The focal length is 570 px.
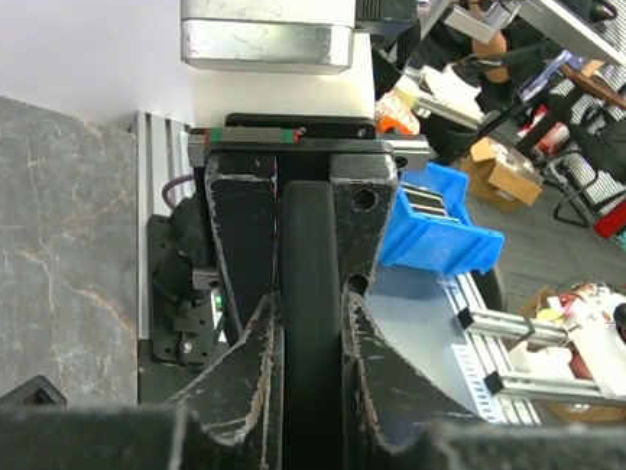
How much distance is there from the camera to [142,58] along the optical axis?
2.497ft

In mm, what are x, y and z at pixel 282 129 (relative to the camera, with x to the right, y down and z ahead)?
(-10, -34, 181)

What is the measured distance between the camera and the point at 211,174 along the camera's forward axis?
16.7 centimetres

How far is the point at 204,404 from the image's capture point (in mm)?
77

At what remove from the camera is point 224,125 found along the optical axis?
0.184 meters

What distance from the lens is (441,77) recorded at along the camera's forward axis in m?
1.472

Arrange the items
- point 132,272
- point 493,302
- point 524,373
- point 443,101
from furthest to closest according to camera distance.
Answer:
point 443,101 → point 493,302 → point 524,373 → point 132,272

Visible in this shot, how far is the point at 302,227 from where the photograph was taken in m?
0.126

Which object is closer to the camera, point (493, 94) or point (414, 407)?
point (414, 407)

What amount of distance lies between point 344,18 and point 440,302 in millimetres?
813

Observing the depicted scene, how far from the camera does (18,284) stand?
0.550 m

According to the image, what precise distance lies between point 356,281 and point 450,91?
1385 mm

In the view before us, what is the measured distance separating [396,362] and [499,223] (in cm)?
328.1

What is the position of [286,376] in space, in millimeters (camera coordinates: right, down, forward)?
(-5, 27, 108)

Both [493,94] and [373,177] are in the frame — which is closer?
[373,177]

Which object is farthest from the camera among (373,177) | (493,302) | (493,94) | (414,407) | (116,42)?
(493,94)

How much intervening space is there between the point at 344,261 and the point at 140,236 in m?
0.530

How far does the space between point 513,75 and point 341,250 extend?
164.2cm

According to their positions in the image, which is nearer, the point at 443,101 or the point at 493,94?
the point at 443,101

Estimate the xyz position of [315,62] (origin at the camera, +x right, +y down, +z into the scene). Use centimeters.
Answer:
(0.1, -4.0, 13.1)

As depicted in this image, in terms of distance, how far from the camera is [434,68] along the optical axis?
1628 mm

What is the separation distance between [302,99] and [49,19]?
64.3 cm

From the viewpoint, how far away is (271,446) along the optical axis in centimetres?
9.2
